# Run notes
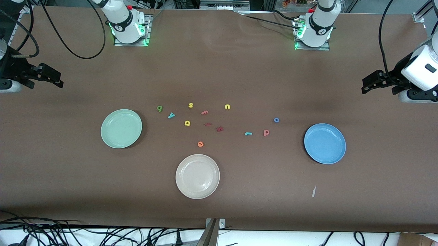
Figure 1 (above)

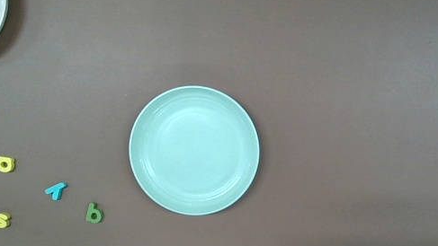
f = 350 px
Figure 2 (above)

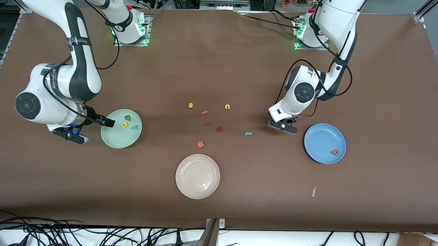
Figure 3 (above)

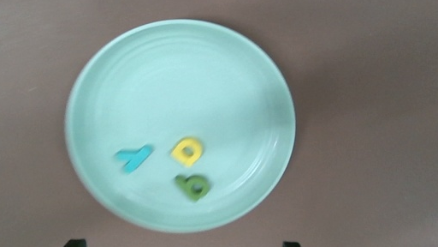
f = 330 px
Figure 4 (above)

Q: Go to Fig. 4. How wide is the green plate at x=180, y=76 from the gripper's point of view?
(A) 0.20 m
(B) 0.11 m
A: A
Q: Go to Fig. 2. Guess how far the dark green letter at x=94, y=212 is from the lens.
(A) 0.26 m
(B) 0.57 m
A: B
